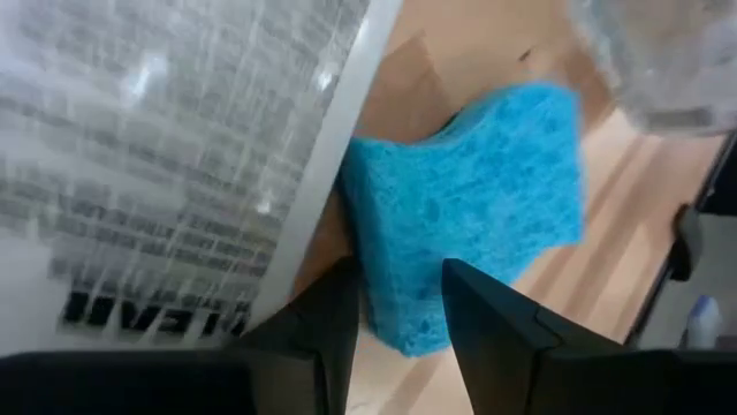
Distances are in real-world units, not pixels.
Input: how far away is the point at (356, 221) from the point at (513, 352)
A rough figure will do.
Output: 5 cm
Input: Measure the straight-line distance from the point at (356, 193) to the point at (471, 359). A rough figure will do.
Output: 5 cm
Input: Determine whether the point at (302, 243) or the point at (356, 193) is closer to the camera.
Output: the point at (302, 243)
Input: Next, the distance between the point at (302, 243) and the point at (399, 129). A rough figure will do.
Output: 6 cm
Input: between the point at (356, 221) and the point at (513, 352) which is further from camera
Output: the point at (356, 221)
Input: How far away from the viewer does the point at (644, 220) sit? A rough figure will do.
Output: 24 cm
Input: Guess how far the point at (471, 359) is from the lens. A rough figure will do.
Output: 8 cm
